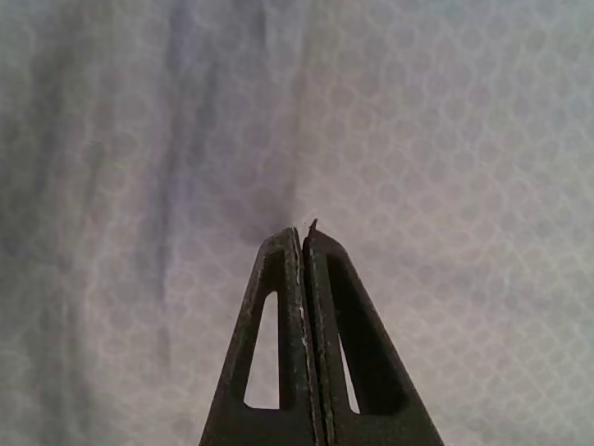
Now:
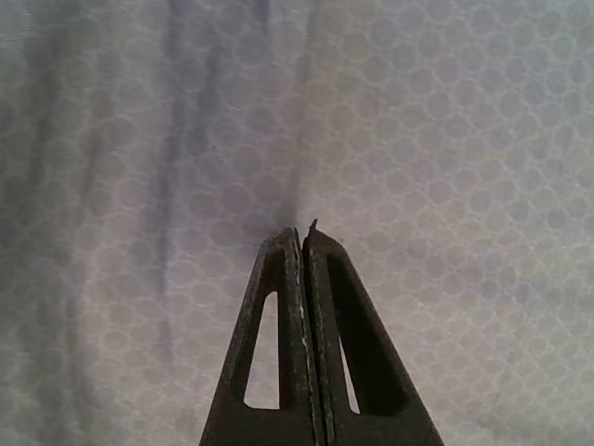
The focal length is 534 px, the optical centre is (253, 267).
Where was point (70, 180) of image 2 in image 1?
[72, 191]
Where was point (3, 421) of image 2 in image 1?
[6, 426]
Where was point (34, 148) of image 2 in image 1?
[39, 161]
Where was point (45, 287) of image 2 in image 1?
[48, 296]
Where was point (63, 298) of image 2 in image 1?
[65, 306]
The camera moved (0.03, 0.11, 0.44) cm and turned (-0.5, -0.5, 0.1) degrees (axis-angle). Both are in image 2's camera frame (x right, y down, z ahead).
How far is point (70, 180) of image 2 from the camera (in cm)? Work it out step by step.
Match in image 1: (72, 191)
Lens distortion: small
Corrected for the turn = (72, 191) rotated by (0.5, 0.5, -0.1) degrees = (77, 187)
Disparity in x = 77 - 70 = 7 px, too small to triangulate
Depth ~ 12.6 cm
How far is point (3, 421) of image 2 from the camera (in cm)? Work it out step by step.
Match in image 1: (6, 426)
Lens distortion: small
Corrected for the turn = (6, 426) rotated by (0.5, 0.5, -0.1) degrees = (13, 421)
Disparity in x = 13 - 3 = 10 px
Pixels from centre = 13 - 253 = -240 px
Depth = (focal length * move right - pixels from centre * move ahead) / disparity = (534 * 0.03 - (-240) * 0.44) / 10 = (16.02 - (-105.6)) / 10 = 121.62 / 10 = 12.2 cm
